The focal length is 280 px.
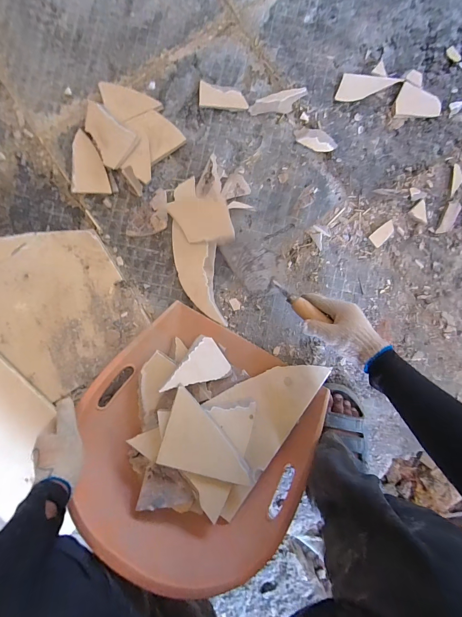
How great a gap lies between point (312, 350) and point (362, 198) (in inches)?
13.34

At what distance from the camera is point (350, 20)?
0.606 meters

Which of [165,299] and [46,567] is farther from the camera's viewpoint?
[165,299]

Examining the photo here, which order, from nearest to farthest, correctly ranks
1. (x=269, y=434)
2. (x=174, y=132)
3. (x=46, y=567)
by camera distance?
(x=46, y=567) < (x=269, y=434) < (x=174, y=132)

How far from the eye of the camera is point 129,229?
0.598m

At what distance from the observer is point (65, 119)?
61.0 cm

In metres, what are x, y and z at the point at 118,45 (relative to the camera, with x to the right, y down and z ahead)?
(-0.245, -0.572, 0.619)

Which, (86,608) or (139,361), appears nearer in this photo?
(86,608)

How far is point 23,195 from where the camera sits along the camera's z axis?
2.003 feet

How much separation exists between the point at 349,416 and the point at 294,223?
1.334 ft

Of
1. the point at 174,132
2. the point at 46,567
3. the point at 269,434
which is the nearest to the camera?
the point at 46,567

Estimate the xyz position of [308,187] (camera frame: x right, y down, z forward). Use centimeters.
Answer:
(16.4, -25.7, 60.2)

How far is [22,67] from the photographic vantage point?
61.9 centimetres

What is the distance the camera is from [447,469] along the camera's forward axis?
1.215 feet

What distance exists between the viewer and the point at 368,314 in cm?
60.6

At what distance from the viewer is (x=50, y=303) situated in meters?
0.590

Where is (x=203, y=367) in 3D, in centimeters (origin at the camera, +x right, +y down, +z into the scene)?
(-5.3, 11.3, 54.1)

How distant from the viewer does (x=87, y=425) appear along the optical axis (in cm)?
51.2

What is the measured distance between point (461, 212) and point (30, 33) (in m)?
1.000

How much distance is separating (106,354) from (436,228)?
0.739 meters

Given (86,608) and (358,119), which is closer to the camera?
(86,608)

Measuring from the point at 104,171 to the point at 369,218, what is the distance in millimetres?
563

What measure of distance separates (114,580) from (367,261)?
2.301ft
